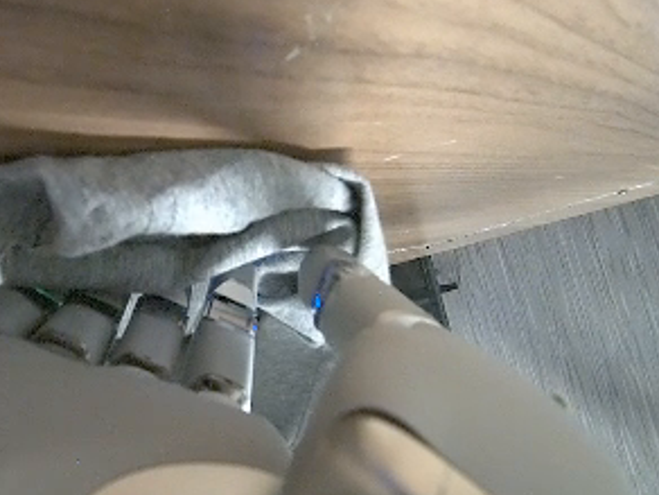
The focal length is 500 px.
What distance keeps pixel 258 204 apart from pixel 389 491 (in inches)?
2.86

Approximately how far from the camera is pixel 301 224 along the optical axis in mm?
130

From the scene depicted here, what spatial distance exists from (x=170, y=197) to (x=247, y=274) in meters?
0.033

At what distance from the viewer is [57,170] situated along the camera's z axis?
8.3 cm

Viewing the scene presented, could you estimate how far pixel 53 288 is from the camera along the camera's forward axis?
95mm

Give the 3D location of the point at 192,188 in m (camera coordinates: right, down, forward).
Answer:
(-0.029, -0.012, 0.102)

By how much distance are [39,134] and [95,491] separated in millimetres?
60

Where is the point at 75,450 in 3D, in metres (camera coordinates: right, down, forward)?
(-0.030, 0.023, 0.055)

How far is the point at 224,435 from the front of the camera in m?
0.066

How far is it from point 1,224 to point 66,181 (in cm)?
1.9

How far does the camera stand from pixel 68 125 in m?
0.084

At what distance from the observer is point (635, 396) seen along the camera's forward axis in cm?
197.5

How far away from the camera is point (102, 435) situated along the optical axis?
58 mm

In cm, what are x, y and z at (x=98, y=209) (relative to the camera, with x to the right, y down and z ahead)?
(-4.3, -0.7, 8.7)

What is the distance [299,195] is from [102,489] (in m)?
0.084

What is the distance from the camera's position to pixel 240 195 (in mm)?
113

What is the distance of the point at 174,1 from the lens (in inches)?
2.61
